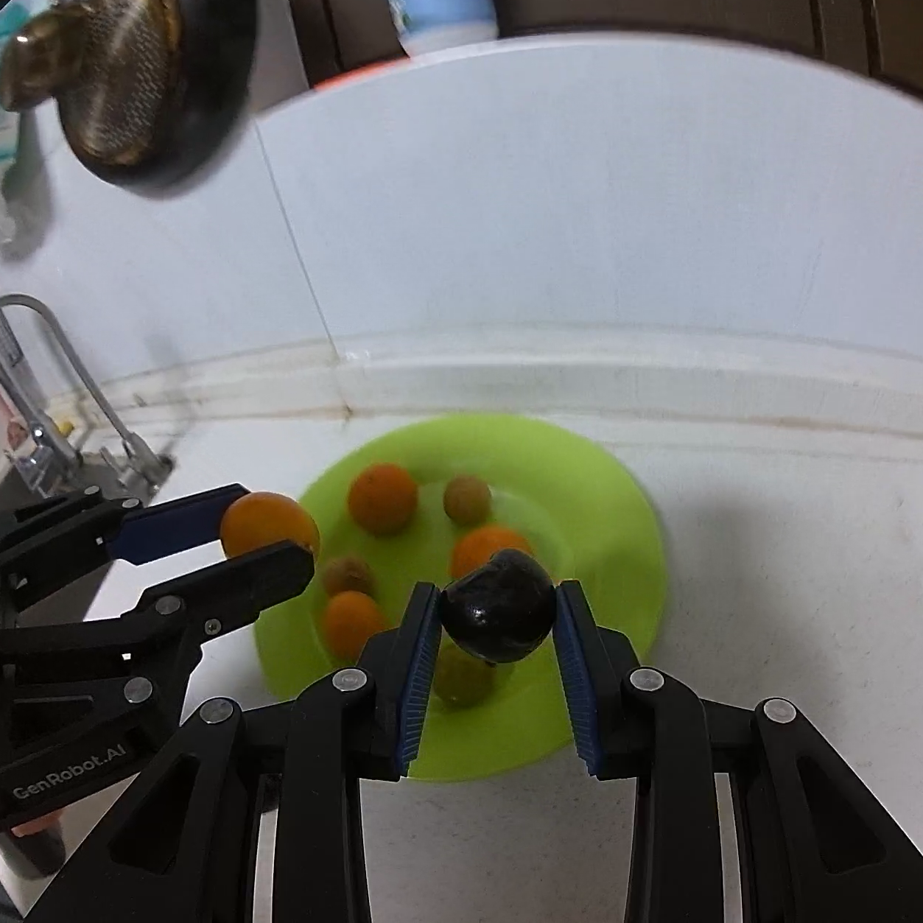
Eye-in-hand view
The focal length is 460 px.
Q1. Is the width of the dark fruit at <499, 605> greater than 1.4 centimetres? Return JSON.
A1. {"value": true}

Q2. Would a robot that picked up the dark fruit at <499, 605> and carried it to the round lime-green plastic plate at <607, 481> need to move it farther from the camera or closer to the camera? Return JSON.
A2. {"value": "farther"}

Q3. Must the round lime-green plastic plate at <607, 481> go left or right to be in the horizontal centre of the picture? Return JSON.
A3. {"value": "left"}

